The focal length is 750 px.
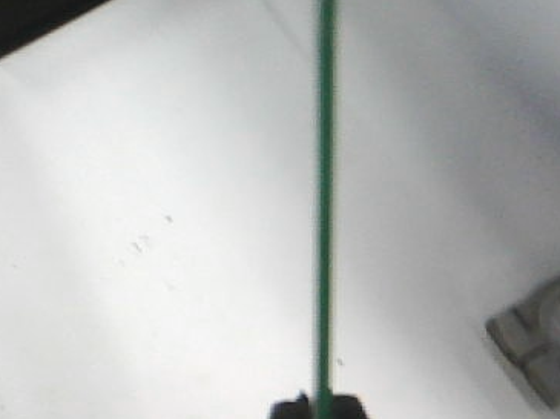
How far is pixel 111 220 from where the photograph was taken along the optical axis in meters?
0.311

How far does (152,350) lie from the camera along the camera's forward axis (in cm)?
28.6

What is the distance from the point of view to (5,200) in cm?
32.1

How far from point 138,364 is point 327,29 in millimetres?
164

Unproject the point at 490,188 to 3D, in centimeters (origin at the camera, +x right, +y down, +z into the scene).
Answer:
(8.3, -0.8, 29.7)

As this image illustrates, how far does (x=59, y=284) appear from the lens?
11.89 inches

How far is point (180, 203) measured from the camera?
311 mm

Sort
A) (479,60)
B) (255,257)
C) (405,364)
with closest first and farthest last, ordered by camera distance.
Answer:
(405,364), (255,257), (479,60)

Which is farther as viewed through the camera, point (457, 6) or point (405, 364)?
point (457, 6)

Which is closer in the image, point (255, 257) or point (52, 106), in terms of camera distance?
point (255, 257)

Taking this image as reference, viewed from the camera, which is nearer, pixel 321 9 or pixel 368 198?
pixel 368 198

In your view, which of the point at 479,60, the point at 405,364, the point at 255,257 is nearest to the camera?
the point at 405,364

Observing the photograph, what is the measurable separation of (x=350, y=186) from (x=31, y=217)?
0.432ft

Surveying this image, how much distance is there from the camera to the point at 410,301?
282 mm

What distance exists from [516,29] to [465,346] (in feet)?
0.460

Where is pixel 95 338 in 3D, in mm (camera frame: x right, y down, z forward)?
(-71, 50, 291)

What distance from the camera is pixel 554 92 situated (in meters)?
0.310

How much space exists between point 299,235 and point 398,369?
0.065 meters

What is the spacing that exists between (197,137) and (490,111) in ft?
0.401

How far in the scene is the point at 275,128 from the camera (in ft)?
1.049

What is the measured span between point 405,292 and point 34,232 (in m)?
0.152

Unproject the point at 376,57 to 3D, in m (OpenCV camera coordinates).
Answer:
(0.042, -0.065, 0.328)

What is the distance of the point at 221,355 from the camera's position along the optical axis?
28.2 cm
